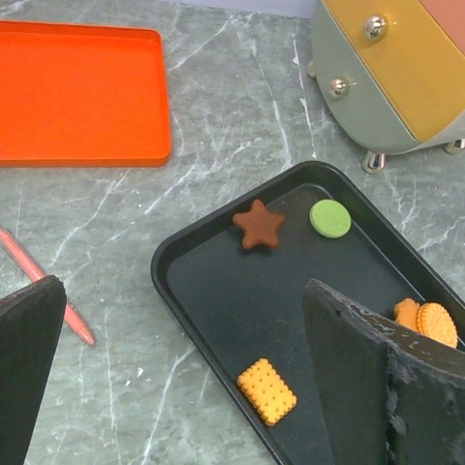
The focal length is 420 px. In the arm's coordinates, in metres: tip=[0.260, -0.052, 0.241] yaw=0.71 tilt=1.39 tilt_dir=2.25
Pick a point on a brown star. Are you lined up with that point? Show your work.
Brown star: at (261, 222)
Spot straight below the gripper: (146, 386)
Offset right in the picture ≈ 0.101 m
Offset up in the picture ≈ 0.154 m
Picture right, in the arm's axes = (cos(yaw), sin(yaw)) = (cos(0.71), sin(0.71)) = (0.758, 0.652)
Picture up, in the arm's axes = (-sin(yaw), cos(yaw)) = (-0.652, 0.758)
Move = offset right × picture right + offset up × picture up = 0.101 × (0.758, 0.652) + 0.154 × (-0.652, 0.758) = (-0.024, 0.183) m
Goal = tip + move = (0.260, -0.052) + (-0.024, 0.183) = (0.236, 0.131) m
Distance to move = √((-0.024)² + 0.183²) = 0.185 m
Lined up (within 0.02 m)? 0.185 ≥ 0.02, so no
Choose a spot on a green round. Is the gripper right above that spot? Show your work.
Green round: at (328, 215)
Spot straight below the gripper: (146, 386)
Offset right in the picture ≈ 0.179 m
Offset up in the picture ≈ 0.176 m
Picture right, in the arm's axes = (cos(yaw), sin(yaw)) = (cos(0.71), sin(0.71)) = (0.758, 0.652)
Picture up, in the arm's axes = (-sin(yaw), cos(yaw)) = (-0.652, 0.758)
Move = offset right × picture right + offset up × picture up = 0.179 × (0.758, 0.652) + 0.176 × (-0.652, 0.758) = (0.021, 0.250) m
Goal = tip + move = (0.260, -0.052) + (0.021, 0.250) = (0.281, 0.198) m
Distance to move = √(0.021² + 0.250²) = 0.251 m
Lined up (within 0.02 m)? 0.251 ≥ 0.02, so no
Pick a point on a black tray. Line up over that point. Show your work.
Black tray: at (229, 290)
Spot straight below the gripper: (146, 386)
Offset right in the picture ≈ 0.072 m
Offset up in the picture ≈ 0.090 m
Picture right, in the arm's axes = (cos(yaw), sin(yaw)) = (cos(0.71), sin(0.71)) = (0.758, 0.652)
Picture up, in the arm's axes = (-sin(yaw), cos(yaw)) = (-0.652, 0.758)
Move = offset right × picture right + offset up × picture up = 0.072 × (0.758, 0.652) + 0.090 × (-0.652, 0.758) = (-0.004, 0.115) m
Goal = tip + move = (0.260, -0.052) + (-0.004, 0.115) = (0.256, 0.063) m
Distance to move = √((-0.004)² + 0.115²) = 0.115 m
Lined up already (within 0.02 m)? 0.115 ≥ 0.02, so no
